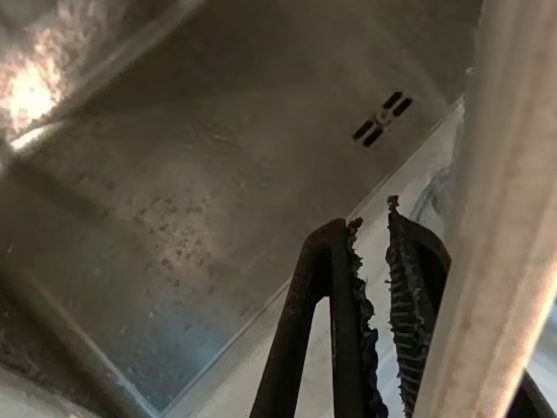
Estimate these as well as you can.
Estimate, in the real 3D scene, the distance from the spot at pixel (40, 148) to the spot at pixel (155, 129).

7.6 cm.

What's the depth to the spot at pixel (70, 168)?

43.7 cm.

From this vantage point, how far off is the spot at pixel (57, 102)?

44.6 cm.

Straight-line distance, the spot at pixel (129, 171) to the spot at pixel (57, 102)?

6.8 cm.

